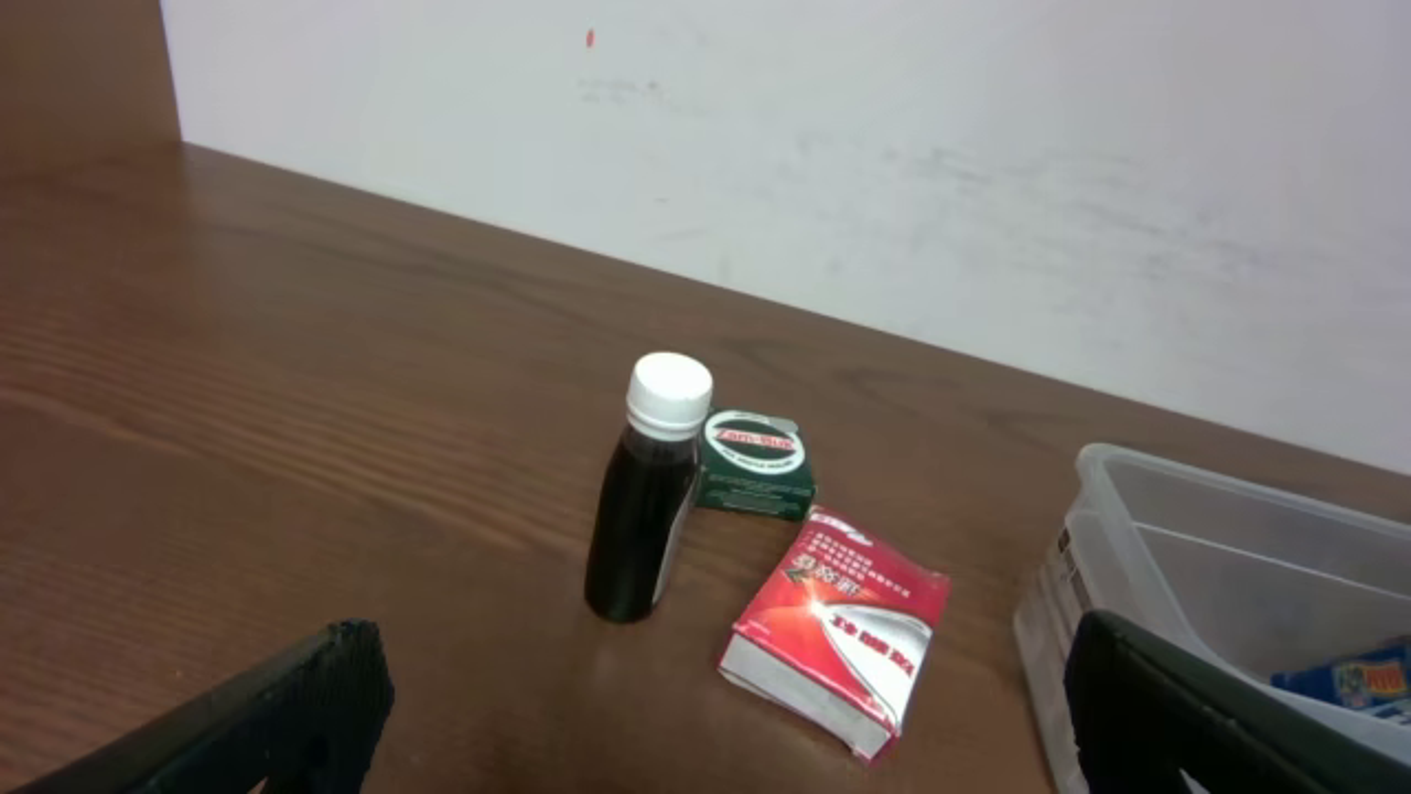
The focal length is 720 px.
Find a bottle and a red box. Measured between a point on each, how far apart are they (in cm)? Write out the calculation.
Bottle: at (649, 481), depth ≈ 26.4 cm
Red box: at (825, 651), depth ≈ 26.8 cm
Offset across the image ≈ 9.2 cm
Depth offset = 26.8 - 26.4 = 0.4 cm
Total distance = sqrt(offset across the image^2 + depth offset^2) = sqrt(9.2^2 + 0.4^2) = 9.2 cm
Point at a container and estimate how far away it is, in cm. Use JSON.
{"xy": [1251, 572], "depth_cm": 31.7}
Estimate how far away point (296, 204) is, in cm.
57.8
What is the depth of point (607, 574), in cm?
28.5
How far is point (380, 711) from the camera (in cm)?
9.5
